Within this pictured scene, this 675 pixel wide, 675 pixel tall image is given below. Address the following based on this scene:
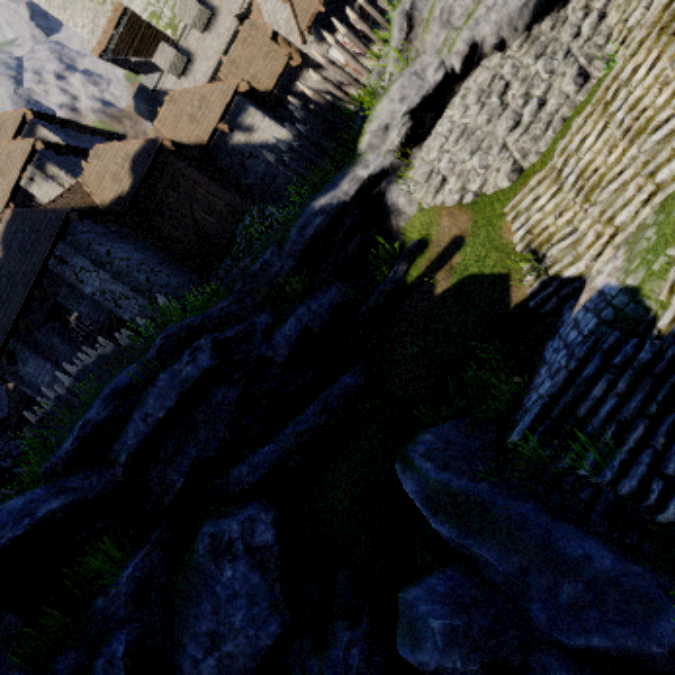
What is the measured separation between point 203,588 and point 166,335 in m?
5.71

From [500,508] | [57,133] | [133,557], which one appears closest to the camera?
[500,508]

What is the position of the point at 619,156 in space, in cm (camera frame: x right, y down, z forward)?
(529, -334, 1117)

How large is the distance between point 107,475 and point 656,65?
12.2 m

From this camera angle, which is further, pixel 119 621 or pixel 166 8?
pixel 166 8

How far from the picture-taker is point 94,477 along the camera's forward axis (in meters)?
12.0

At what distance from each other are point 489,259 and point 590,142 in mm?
3342

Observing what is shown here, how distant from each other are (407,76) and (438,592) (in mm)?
12900

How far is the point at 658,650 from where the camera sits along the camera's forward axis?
575 cm

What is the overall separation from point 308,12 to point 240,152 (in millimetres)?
5726

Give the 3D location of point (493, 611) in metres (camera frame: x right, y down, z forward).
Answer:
(1.93, 3.38, 7.25)

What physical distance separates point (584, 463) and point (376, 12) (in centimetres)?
1592

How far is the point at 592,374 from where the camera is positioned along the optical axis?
853 cm

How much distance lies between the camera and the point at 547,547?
7180 mm

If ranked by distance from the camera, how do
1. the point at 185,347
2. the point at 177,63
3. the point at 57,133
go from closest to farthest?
the point at 185,347
the point at 57,133
the point at 177,63

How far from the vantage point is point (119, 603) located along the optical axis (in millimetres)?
10498

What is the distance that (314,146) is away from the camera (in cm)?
1889

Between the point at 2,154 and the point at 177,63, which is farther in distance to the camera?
the point at 177,63

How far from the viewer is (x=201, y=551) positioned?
10325mm

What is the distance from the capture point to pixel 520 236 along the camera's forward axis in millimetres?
13637

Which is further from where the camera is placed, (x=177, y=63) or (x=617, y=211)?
(x=177, y=63)

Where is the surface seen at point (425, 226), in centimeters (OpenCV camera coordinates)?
(235, -280, 1604)

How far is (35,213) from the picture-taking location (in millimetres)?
22399
